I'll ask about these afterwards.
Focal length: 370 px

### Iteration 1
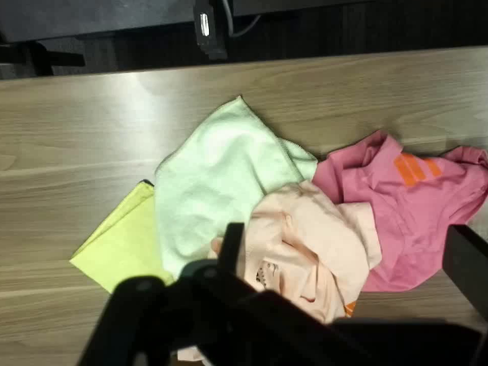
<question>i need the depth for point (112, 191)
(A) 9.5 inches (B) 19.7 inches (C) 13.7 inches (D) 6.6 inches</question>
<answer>B</answer>
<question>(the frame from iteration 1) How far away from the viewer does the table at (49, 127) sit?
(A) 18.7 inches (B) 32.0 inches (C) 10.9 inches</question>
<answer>A</answer>

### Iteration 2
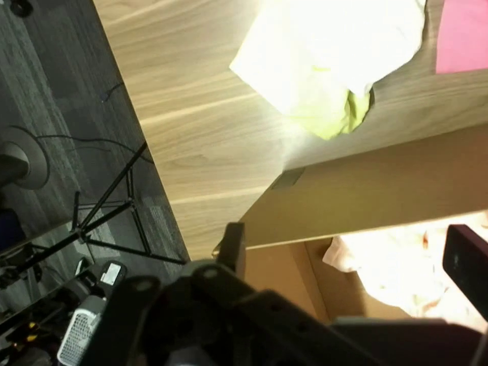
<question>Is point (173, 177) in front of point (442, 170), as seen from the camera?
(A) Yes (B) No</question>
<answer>B</answer>

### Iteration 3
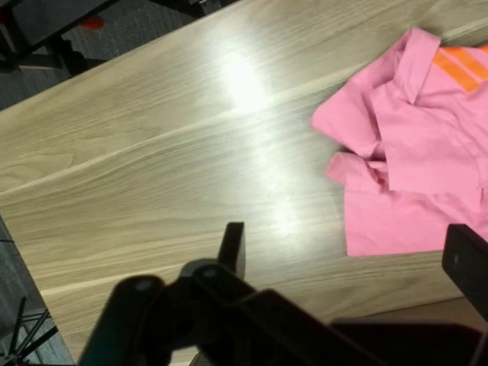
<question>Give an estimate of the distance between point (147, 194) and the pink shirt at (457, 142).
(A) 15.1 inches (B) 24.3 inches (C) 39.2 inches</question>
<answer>A</answer>
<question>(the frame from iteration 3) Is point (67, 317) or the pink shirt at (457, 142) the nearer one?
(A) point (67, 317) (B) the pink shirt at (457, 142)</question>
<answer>B</answer>
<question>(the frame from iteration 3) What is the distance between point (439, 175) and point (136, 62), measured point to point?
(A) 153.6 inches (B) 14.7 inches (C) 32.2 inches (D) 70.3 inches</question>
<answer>B</answer>
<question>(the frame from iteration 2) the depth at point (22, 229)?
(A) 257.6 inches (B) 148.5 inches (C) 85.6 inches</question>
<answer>C</answer>
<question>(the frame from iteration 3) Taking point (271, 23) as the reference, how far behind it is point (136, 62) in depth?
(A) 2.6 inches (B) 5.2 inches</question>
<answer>A</answer>
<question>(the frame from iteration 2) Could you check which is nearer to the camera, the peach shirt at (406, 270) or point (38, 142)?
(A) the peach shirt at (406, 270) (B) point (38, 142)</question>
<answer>A</answer>
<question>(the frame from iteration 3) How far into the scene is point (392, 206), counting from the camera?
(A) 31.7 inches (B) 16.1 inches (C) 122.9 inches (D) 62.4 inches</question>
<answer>B</answer>
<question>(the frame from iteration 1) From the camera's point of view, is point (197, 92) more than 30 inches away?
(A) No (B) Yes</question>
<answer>A</answer>
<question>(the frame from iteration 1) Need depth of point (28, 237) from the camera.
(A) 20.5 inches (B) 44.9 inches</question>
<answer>A</answer>
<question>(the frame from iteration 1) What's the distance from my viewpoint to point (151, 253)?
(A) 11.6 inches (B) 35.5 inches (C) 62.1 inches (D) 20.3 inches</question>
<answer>D</answer>
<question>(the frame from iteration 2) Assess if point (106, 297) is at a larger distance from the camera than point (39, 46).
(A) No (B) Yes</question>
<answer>B</answer>
